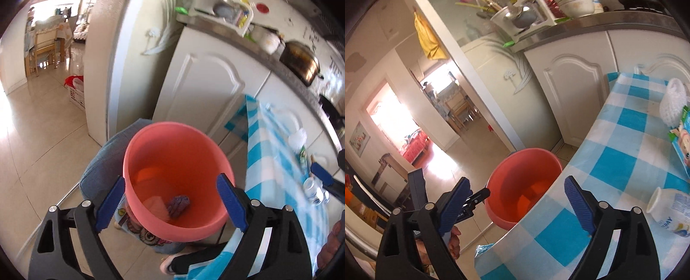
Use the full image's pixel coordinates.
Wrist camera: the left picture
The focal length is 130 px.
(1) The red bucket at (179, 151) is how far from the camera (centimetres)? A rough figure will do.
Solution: approximately 33 centimetres
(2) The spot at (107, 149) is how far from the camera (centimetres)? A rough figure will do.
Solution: approximately 23 centimetres
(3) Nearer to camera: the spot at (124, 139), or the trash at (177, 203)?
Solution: the spot at (124, 139)
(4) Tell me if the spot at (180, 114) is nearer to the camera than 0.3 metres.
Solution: no
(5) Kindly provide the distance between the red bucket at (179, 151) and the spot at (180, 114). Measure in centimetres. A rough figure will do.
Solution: approximately 39 centimetres
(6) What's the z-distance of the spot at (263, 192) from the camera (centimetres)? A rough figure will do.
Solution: approximately 14 centimetres
